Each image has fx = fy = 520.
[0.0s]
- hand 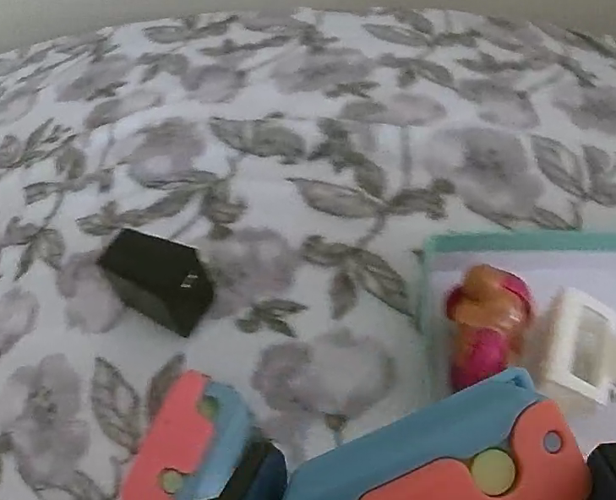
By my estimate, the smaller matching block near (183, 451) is 20.4 centimeters from the camera.
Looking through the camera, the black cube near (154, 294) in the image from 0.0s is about 23.1 centimeters away.
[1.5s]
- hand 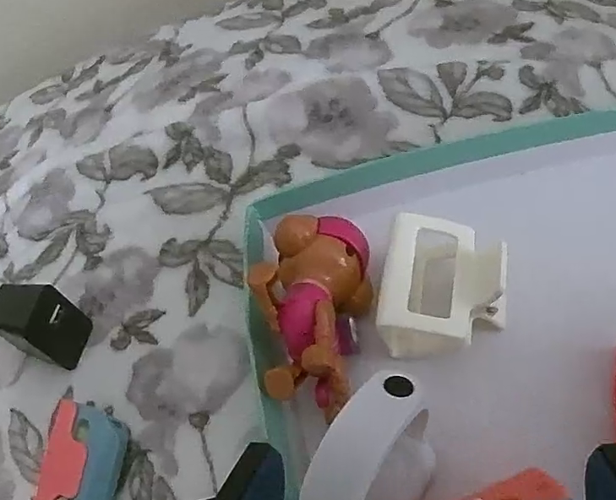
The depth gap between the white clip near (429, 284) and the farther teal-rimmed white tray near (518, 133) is 3.1 centimeters.
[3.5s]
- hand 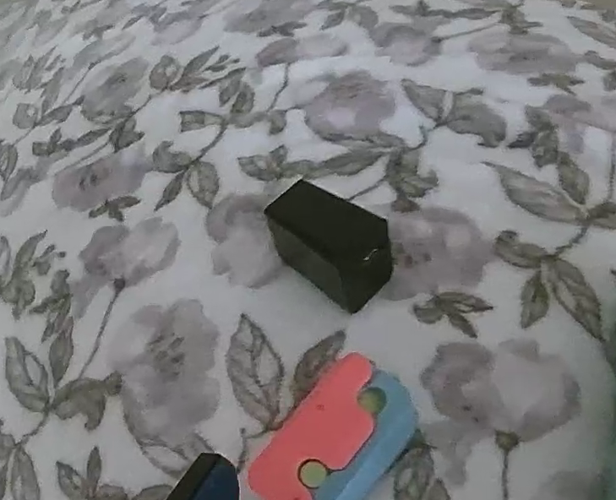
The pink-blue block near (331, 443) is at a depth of 18.3 centimeters.
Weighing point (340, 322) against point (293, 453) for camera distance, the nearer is point (293, 453).
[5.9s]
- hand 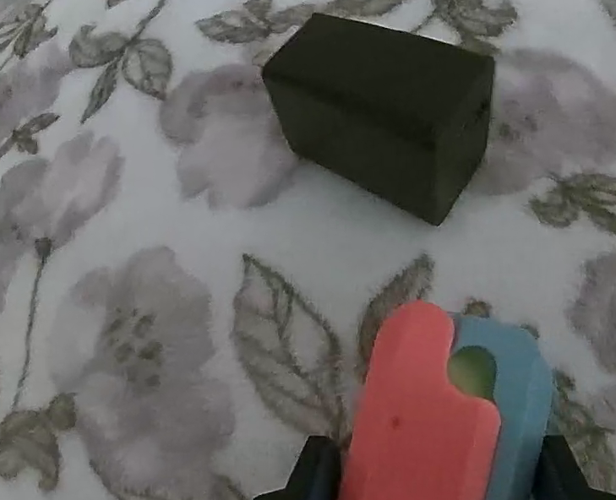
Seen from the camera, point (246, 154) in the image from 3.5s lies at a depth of 30.4 centimeters.
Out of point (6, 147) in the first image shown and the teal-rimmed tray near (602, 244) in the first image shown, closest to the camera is the teal-rimmed tray near (602, 244) in the first image shown.
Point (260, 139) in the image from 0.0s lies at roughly 32.1 centimeters from the camera.
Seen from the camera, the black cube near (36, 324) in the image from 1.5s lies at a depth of 23.0 centimeters.
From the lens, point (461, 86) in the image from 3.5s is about 30.6 centimeters away.
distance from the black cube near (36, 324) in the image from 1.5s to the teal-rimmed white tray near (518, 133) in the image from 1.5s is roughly 24.5 centimeters
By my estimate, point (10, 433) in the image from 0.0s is 23.8 centimeters from the camera.
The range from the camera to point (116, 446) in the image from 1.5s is 20.7 centimeters.
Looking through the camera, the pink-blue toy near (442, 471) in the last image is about 9.5 centimeters away.
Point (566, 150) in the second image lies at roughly 22.3 centimeters from the camera.
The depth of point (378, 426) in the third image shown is 18.5 centimeters.
